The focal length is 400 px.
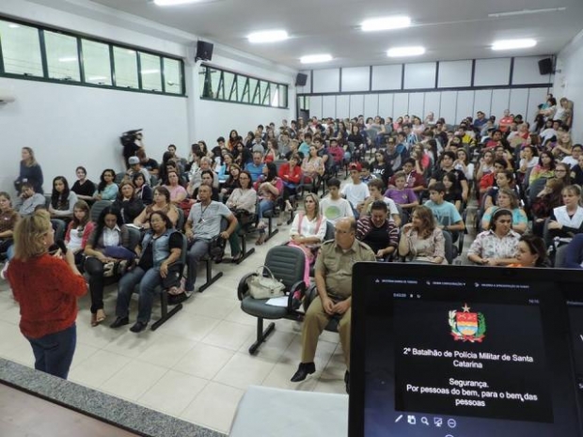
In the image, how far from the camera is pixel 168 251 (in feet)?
13.3

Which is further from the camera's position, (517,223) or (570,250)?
(517,223)

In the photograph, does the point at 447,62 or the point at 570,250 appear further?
the point at 447,62

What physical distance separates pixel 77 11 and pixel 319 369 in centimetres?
717

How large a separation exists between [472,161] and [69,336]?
28.9 feet

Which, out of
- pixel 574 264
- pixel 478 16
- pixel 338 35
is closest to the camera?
pixel 574 264

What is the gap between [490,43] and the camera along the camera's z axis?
10766 millimetres

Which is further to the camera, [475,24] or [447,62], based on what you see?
[447,62]

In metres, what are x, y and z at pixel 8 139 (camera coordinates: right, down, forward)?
(-4.48, -1.25, 6.34)

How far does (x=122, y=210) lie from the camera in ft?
17.0

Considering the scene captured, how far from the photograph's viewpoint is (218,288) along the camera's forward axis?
4738mm

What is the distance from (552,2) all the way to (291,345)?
291 inches

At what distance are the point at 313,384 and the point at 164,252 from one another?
6.48 ft

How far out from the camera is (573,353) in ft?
2.02

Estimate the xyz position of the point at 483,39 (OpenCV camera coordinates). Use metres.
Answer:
(4.93, -4.58, 10.24)

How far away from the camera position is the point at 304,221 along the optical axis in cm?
468

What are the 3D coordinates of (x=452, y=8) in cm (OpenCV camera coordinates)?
(292, -380, 724)

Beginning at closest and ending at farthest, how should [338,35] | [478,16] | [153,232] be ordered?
[153,232] → [478,16] → [338,35]

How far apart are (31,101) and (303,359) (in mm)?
6410

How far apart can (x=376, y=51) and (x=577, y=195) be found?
28.8ft

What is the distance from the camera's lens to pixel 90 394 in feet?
3.10

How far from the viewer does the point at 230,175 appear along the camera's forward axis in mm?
6992

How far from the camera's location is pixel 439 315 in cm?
65
